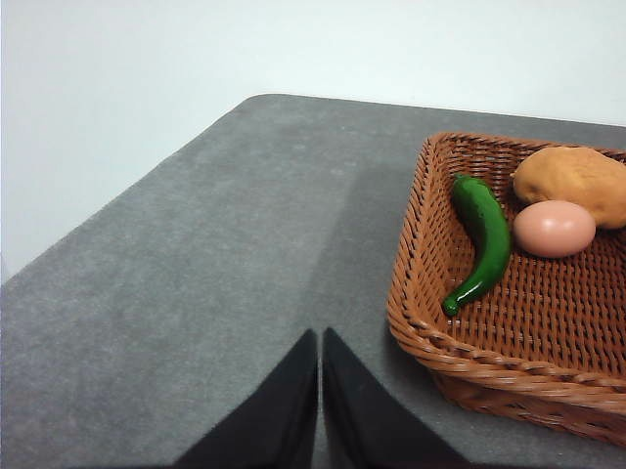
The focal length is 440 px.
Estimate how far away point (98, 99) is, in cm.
77.7
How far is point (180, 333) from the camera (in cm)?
27.8
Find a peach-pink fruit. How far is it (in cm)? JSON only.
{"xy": [555, 227], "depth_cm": 32.4}
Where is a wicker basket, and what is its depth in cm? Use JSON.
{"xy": [430, 337], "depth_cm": 20.3}
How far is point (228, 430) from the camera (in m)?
0.075
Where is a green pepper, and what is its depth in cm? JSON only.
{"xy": [483, 234], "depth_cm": 33.0}
